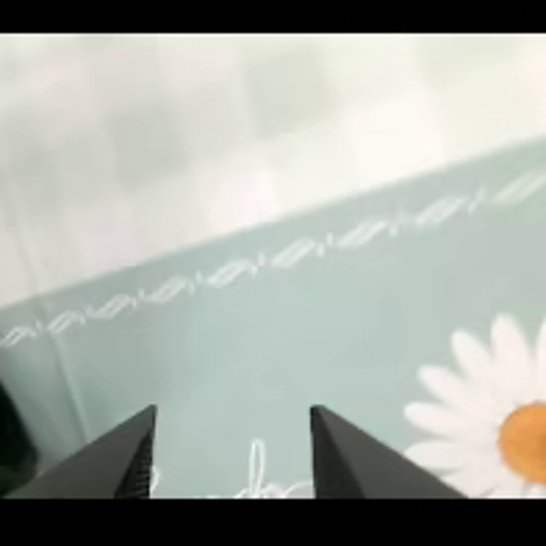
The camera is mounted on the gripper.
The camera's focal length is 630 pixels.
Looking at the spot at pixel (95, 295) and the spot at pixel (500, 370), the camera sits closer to the spot at pixel (500, 370).
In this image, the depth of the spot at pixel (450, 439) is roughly 31 cm.
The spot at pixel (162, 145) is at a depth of 34 cm.
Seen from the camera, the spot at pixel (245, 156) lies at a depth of 33 cm.
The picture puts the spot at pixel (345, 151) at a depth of 32 cm.
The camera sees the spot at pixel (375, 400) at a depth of 32 cm.
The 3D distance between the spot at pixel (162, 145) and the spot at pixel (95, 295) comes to 9 cm.
